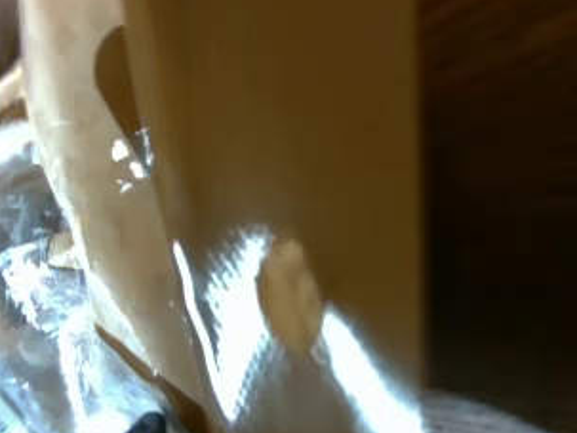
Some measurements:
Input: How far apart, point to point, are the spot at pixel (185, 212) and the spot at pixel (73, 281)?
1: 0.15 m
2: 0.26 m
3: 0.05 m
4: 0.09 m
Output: 3: 0.05 m
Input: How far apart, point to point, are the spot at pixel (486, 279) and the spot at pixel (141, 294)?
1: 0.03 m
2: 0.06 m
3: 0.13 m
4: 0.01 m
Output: 2: 0.06 m
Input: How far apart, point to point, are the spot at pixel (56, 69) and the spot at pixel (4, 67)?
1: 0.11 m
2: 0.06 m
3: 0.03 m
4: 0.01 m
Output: 1: 0.11 m
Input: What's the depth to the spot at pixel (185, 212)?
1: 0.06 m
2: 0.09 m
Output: 2: 0.09 m
